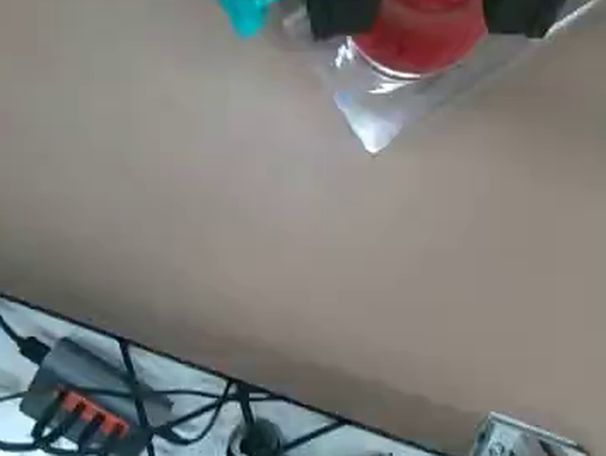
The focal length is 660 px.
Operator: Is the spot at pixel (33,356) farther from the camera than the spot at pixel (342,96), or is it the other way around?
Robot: the spot at pixel (33,356)
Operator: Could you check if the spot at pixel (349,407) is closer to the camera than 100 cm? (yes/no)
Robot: yes
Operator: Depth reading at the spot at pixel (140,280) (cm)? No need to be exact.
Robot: 50 cm
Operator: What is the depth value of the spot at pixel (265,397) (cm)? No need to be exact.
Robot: 51 cm
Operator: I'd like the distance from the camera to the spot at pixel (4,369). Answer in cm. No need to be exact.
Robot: 52 cm
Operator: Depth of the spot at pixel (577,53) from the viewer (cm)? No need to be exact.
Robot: 45 cm
